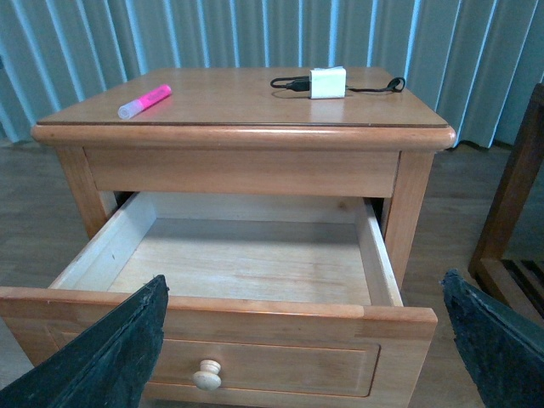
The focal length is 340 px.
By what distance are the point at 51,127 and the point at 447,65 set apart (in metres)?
1.581

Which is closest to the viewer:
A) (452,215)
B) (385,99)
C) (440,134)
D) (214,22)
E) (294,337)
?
(294,337)

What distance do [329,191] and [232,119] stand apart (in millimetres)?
142

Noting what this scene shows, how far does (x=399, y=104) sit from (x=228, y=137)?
22.8 centimetres

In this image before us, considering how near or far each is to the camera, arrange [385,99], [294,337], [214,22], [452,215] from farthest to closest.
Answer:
[214,22] → [452,215] → [385,99] → [294,337]

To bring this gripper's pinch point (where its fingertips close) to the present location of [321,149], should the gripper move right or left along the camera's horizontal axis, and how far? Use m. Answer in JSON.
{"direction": "right", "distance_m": 0.046}

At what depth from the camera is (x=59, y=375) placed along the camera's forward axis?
0.062m

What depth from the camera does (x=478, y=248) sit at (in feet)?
2.838

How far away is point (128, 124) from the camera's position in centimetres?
38.7

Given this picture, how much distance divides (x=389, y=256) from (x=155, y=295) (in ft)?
1.346

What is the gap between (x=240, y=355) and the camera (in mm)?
292

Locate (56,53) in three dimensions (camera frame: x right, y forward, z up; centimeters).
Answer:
(-93.1, 144.2, 66.4)

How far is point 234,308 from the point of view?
265mm

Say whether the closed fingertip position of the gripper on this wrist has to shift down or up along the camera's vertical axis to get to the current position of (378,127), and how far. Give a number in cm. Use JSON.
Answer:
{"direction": "up", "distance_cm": 11.0}

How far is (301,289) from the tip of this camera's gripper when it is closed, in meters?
0.333

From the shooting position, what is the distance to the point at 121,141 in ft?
1.270

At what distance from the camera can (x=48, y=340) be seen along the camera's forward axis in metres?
0.307

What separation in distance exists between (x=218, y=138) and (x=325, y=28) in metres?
1.242

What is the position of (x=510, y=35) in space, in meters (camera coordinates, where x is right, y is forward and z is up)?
(0.951, 1.343, 0.693)

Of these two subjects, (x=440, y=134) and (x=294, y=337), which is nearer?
(x=294, y=337)

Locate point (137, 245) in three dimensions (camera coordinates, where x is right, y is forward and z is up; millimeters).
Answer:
(-199, 495, -54)

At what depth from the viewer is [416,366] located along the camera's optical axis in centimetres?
28.0

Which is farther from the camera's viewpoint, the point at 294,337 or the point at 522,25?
the point at 522,25

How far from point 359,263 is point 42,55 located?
167.0 cm

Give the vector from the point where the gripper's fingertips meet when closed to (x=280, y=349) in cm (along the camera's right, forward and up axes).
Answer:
(-0.2, 18.2, -9.6)

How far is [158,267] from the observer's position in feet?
1.511

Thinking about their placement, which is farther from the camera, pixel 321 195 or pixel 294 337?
pixel 321 195
